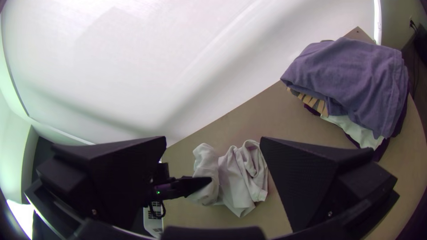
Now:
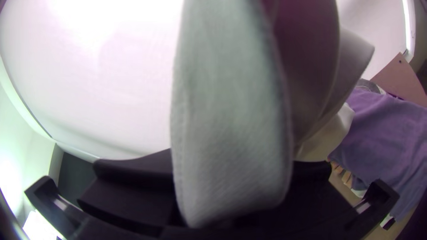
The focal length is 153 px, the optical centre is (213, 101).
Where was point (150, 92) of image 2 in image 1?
[146, 43]
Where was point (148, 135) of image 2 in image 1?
[131, 98]
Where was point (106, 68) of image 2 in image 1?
[113, 16]
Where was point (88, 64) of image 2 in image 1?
[97, 12]
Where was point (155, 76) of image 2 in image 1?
[155, 27]
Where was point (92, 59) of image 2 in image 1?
[103, 7]
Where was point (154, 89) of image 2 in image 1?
[151, 40]
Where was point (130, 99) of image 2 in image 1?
[125, 52]
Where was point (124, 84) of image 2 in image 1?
[125, 34]
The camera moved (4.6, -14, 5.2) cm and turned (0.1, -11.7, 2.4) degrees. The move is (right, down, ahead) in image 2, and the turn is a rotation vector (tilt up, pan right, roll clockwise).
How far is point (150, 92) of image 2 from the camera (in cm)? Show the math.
In image 1: (146, 43)
Lens distortion: too large to triangulate
Estimated depth ≈ 37.9 cm
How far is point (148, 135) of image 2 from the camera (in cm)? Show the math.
In image 1: (131, 98)
Lens distortion: too large to triangulate
Estimated depth ≈ 58.0 cm
